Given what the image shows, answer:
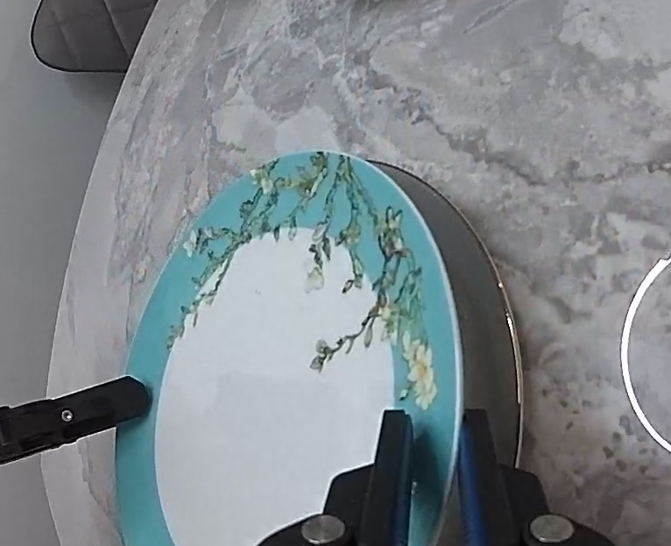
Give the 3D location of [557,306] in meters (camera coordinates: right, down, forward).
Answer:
(0.067, 0.010, 0.153)

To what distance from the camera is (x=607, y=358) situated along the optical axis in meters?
0.137

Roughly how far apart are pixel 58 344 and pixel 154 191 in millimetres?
222

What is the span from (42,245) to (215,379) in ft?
2.749

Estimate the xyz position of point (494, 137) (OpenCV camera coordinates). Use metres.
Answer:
(0.057, -0.050, 0.186)

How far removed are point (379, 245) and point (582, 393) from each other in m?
0.074

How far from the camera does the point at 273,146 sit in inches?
11.30

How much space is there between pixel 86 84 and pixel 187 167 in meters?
0.778

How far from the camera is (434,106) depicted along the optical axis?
211mm

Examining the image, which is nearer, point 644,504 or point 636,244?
point 644,504

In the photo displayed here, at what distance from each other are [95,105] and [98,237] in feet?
2.106

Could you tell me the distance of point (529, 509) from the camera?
0.262 feet

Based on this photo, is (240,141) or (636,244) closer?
(636,244)

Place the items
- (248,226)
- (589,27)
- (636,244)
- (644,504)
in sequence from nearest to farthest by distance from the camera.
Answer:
(644,504), (636,244), (589,27), (248,226)

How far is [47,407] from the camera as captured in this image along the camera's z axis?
0.235 metres

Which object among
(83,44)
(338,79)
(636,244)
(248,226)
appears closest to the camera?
(636,244)

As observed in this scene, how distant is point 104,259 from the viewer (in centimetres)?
44.1

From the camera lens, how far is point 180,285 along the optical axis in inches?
10.11

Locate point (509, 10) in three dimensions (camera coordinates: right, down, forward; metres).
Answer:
(0.068, -0.110, 0.196)

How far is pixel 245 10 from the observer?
0.379 meters

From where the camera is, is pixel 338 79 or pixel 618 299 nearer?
pixel 618 299

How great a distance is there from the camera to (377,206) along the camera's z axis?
0.161 m

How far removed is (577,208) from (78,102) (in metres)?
1.033
